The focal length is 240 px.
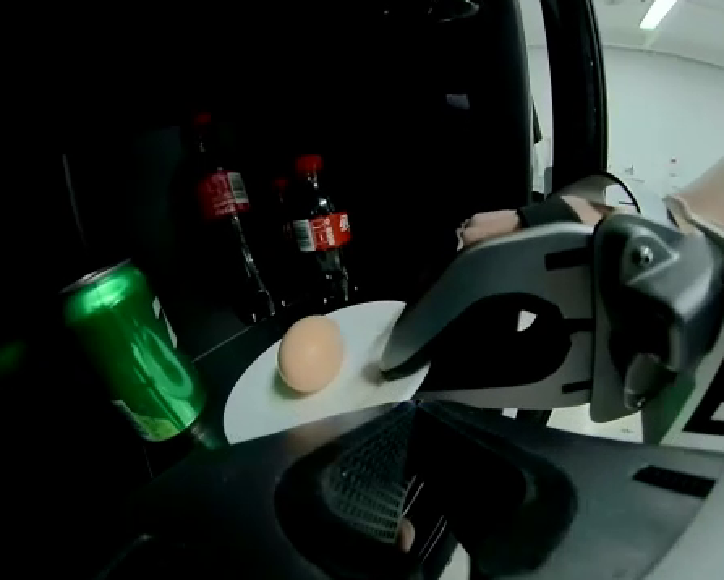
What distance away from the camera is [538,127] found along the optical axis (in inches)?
83.69

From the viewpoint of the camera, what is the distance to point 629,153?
181.0 centimetres

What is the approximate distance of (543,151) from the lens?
198.2cm

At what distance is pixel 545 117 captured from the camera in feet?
7.889

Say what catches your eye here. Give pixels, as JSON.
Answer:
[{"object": "plate", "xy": [264, 405]}, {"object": "egg", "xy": [308, 353]}, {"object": "screw", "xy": [640, 256]}]

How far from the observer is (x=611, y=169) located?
6.828ft

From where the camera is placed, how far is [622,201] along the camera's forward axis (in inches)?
77.32
